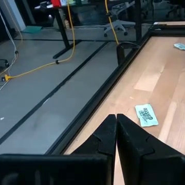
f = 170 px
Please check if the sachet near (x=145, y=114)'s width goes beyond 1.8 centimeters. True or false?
True
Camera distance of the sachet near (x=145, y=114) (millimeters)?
343
